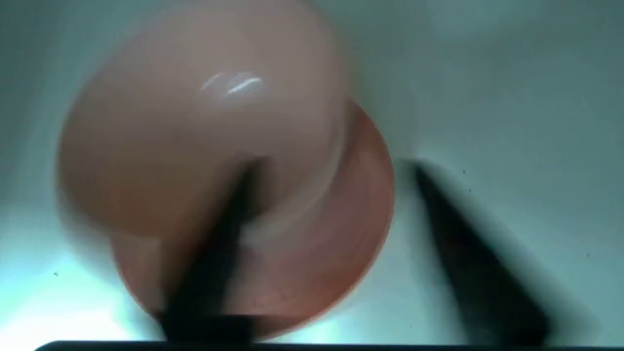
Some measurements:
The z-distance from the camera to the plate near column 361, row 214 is 0.181m.
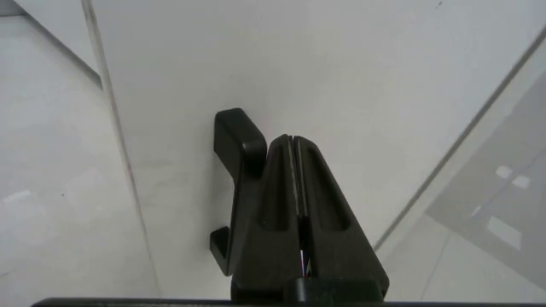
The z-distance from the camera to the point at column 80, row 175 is 0.911m.
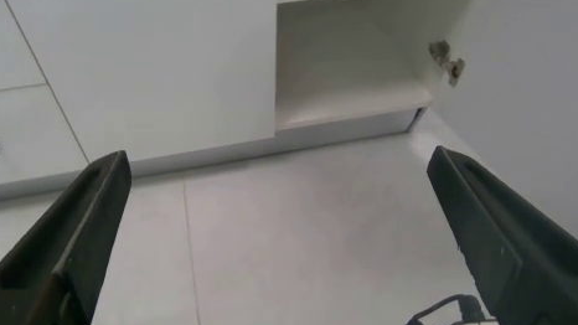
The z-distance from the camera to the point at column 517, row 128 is 0.764m.
